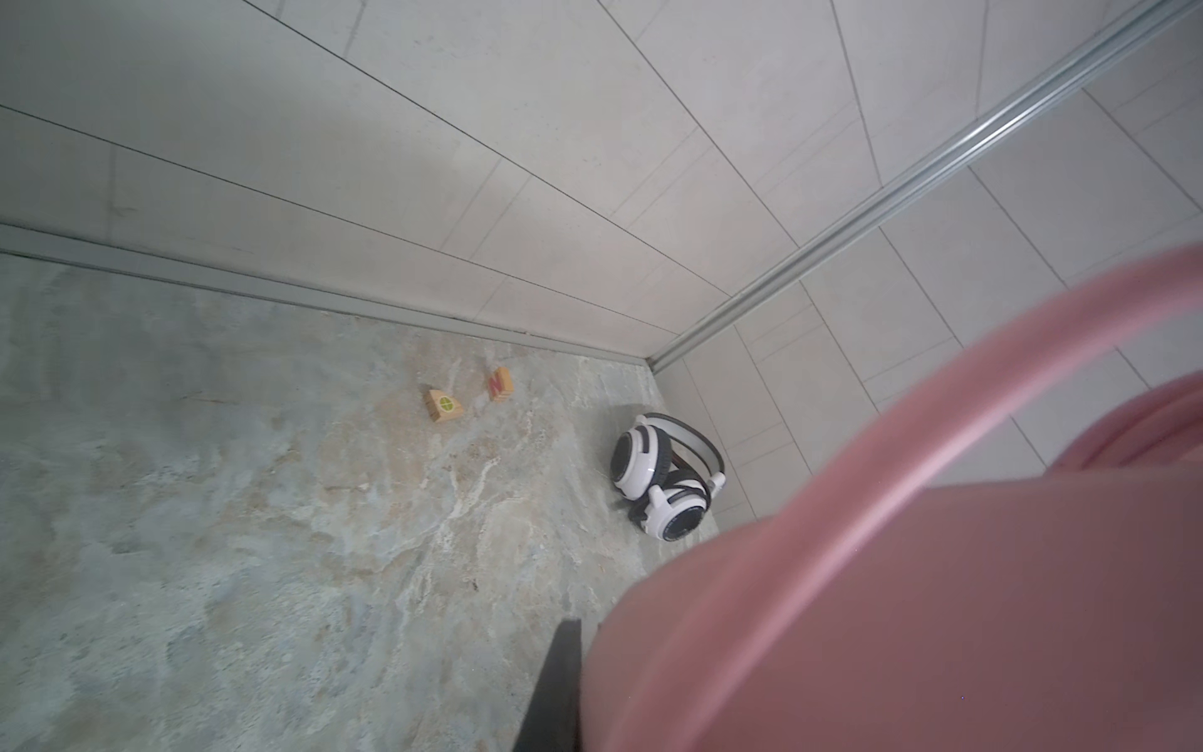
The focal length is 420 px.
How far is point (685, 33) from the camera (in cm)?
34.8
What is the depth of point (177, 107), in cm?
27.2
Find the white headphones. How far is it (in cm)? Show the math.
Pixel: (670, 494)
Edge pixels: (616, 446), (710, 506)
Span in pixels = sqrt((710 - 616)**2 + (506 - 446)**2) = 112 px
Real span ~ 14.8 cm
Distance from the camera = focal length * real span / span in pixels = 420 * 14.8 / 112 = 55.5 cm
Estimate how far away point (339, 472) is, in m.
0.349
